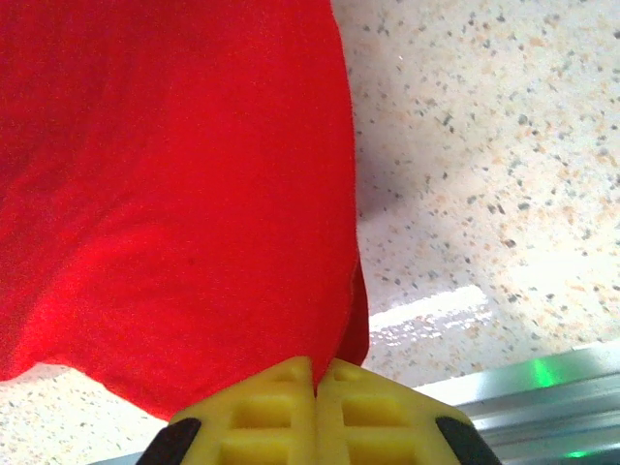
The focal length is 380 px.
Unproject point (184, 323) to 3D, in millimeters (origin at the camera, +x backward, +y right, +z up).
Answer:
(-202, -68, -46)

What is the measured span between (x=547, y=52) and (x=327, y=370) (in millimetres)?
137

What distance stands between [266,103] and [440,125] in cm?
7.4

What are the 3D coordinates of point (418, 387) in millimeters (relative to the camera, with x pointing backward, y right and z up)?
(-181, 51, -73)

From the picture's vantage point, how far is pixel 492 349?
16.6 cm

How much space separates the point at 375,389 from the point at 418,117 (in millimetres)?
118

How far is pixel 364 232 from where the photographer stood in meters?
0.17

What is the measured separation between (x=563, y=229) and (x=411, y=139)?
2.71 inches

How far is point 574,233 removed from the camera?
0.15 metres

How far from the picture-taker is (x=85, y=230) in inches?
8.41

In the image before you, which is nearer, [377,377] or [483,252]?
[377,377]

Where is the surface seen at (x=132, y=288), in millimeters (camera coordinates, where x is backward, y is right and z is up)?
(-210, -100, -29)

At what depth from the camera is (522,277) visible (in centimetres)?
15.5

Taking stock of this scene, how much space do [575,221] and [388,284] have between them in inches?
3.06

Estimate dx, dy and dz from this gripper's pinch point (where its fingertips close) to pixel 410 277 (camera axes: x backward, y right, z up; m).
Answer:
(-0.077, 0.043, 0.016)

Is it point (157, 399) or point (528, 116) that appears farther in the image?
point (157, 399)

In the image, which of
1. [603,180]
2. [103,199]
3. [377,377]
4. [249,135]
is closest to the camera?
[377,377]

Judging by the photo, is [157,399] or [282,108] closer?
[282,108]

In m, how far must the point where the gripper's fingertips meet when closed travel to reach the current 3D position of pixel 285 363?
0.01

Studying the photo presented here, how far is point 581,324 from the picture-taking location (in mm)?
152

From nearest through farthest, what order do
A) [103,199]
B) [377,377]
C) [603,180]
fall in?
[377,377] < [603,180] < [103,199]

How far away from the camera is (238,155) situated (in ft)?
0.57

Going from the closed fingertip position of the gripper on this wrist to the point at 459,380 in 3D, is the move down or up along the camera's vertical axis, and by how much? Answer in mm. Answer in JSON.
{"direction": "down", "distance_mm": 32}

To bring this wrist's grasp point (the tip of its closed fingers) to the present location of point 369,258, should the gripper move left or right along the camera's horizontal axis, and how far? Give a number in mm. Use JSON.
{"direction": "right", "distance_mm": 25}

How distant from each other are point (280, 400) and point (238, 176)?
4.88 inches

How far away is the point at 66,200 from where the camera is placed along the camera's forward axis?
215mm

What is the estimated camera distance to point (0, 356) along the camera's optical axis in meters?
0.26
